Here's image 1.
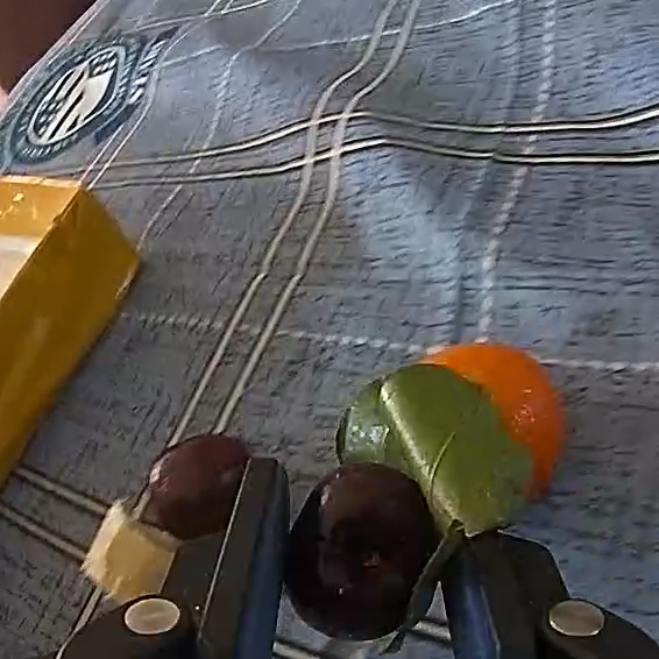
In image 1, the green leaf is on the right.
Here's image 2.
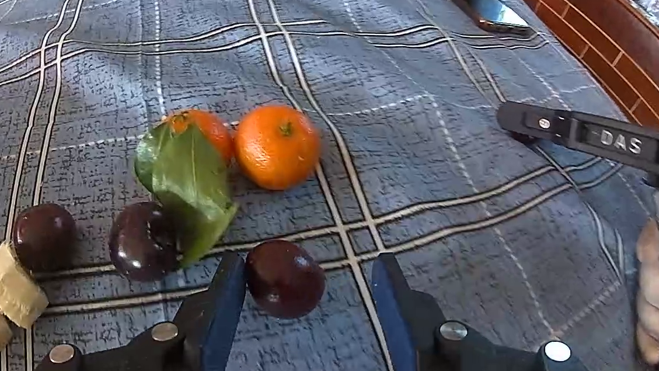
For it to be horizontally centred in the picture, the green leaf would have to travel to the right.
